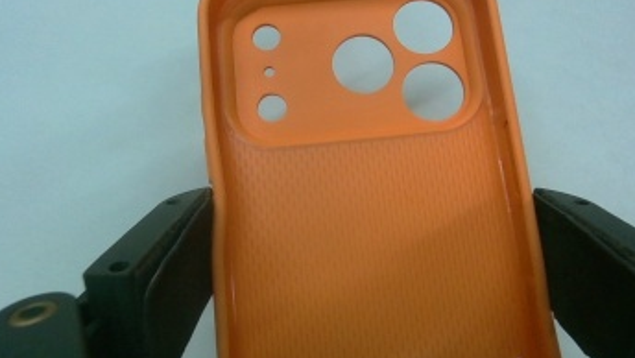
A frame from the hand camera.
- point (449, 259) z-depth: 3 inches
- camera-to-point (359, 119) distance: 4 inches
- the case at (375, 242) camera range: 3 inches
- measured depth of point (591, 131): 6 inches
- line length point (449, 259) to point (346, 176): 1 inch
